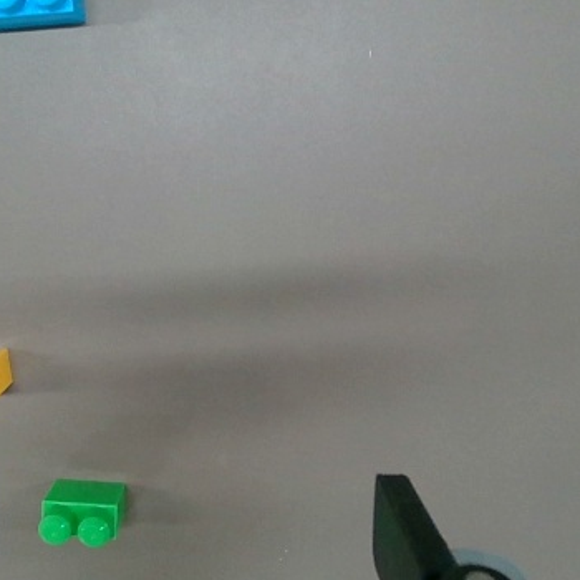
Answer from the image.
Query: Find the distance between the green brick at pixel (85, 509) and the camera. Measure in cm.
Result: 53 cm
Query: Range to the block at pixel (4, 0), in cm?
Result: 46 cm
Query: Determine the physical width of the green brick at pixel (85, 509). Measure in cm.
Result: 7 cm
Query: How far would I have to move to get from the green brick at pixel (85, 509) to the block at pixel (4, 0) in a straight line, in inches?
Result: 16 in
